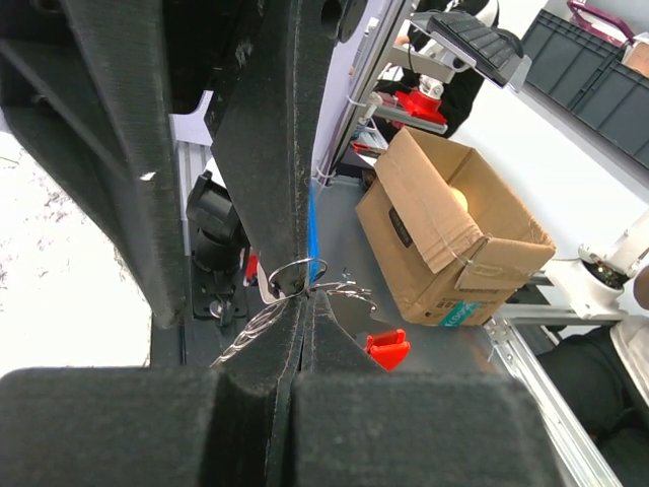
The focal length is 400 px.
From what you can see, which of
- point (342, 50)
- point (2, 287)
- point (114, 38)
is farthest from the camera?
point (342, 50)

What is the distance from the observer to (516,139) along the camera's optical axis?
8.209 ft

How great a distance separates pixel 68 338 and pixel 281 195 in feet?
1.38

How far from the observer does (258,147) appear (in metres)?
0.12

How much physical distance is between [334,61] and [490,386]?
77.4cm

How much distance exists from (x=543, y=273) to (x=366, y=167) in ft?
1.53

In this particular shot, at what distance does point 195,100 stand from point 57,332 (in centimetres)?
39.6

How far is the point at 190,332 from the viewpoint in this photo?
0.48 m

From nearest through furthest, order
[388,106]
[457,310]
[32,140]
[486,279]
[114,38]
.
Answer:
1. [114,38]
2. [32,140]
3. [486,279]
4. [457,310]
5. [388,106]

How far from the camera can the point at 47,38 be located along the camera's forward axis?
0.322 feet

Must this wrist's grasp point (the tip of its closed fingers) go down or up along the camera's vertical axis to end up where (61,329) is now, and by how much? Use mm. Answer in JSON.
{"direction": "down", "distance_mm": 69}

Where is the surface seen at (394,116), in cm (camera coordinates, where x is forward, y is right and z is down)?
(131.2, 22.4, -43.7)

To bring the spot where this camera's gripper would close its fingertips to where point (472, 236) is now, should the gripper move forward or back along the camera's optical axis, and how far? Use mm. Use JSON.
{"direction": "forward", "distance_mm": 365}

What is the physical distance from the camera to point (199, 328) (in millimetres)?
494

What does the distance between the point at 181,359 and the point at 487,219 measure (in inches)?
21.98

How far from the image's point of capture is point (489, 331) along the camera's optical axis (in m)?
0.70

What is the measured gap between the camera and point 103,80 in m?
0.08

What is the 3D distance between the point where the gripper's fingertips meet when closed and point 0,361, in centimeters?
40.0

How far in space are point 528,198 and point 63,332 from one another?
2.46 meters

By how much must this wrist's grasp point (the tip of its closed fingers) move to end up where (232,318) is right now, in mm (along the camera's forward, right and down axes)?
(370, -117, 72)

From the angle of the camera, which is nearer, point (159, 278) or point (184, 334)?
point (159, 278)

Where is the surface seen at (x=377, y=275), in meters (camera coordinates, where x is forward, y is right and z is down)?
(0.698, 0.088, 0.047)

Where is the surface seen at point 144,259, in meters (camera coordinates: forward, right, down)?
(0.096, -0.044, 0.003)

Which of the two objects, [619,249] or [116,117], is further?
[619,249]

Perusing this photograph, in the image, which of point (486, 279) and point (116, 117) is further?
point (486, 279)

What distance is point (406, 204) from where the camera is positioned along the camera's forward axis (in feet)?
2.04

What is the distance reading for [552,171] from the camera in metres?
2.26
